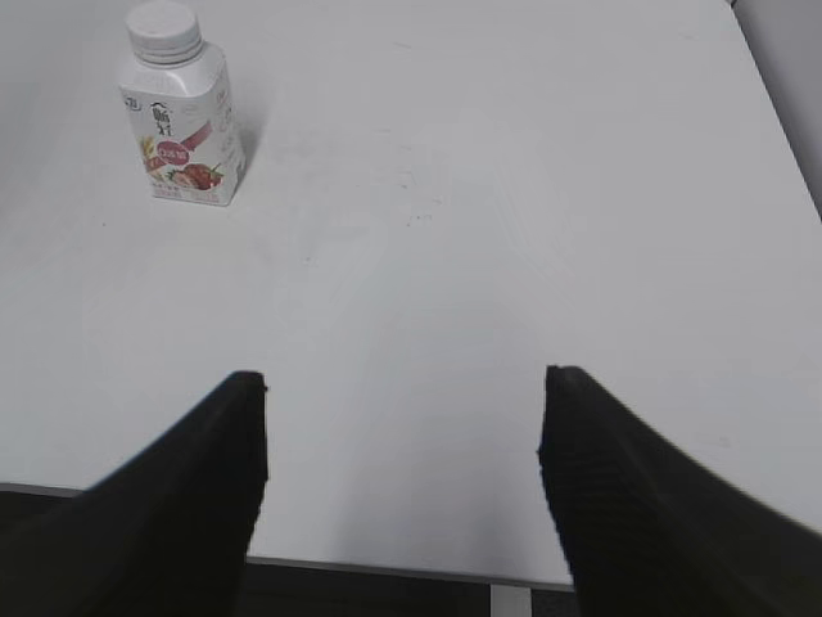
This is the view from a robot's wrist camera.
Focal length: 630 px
In the end effector's frame, the yili changqing bottle at (184, 122)'s up/down displacement from the approach line is 0.1in up.
From the end effector fingertips to the cap at (162, 28) it is 12.8in.
The gripper's remaining advance to be level with the yili changqing bottle at (184, 122) is 11.8in.
The lateral correction needed for the yili changqing bottle at (184, 122) is to the left.
